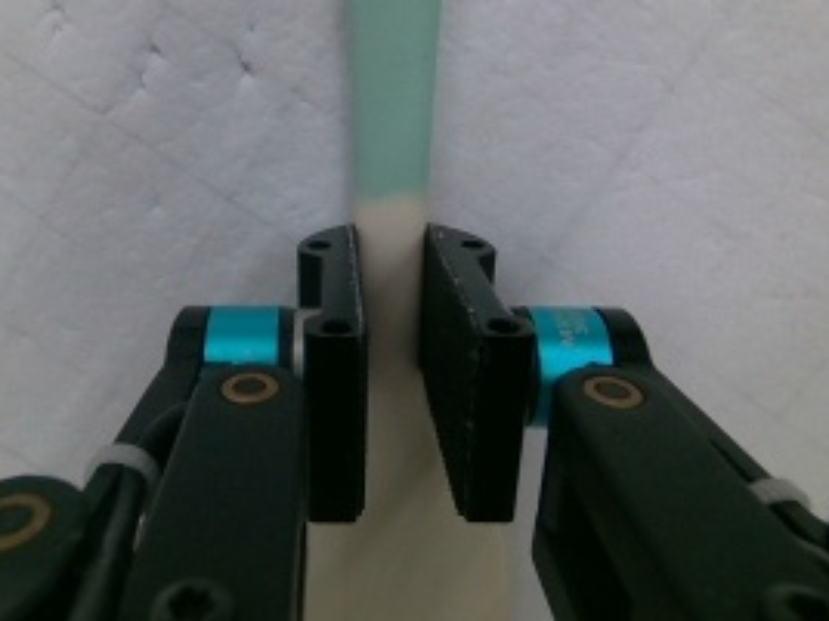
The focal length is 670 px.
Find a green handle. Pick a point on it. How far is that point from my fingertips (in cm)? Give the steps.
Where the fingertips would meet: pixel (382, 294), depth ≈ 11.4 cm
Green handle: pixel (397, 32), depth ≈ 10.1 cm
Ahead = object depth − fingertip depth = 10.1 − 11.4 = -1.3 cm
Right of the fingertips ≈ 0.1 cm
Down from the fingertips ≈ -4.0 cm
Straight-line distance = √(ahead² + right² + down²) = √((-1.3)² + 0.1² + (-4.0)²) = 4.2 cm
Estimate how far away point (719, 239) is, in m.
0.106
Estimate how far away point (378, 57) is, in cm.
10.1
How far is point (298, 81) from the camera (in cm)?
10.4
